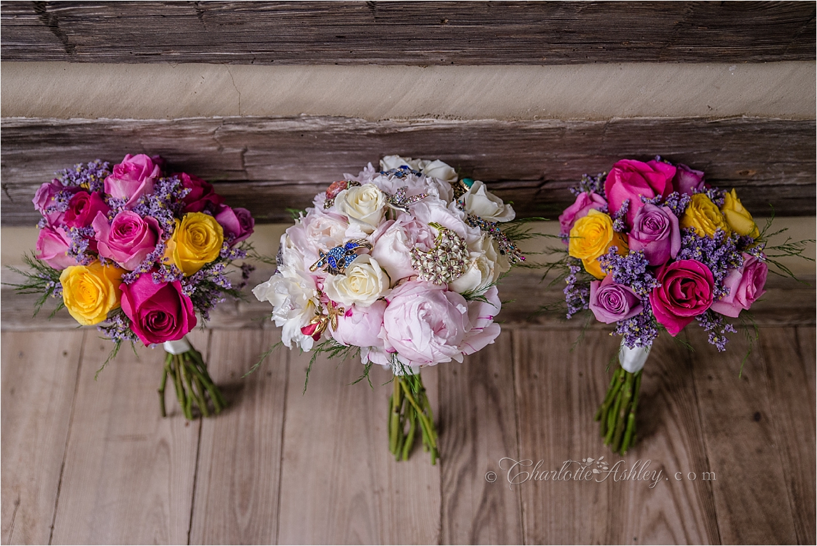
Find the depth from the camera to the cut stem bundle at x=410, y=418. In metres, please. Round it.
0.91 m
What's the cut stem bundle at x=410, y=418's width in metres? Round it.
0.05 m
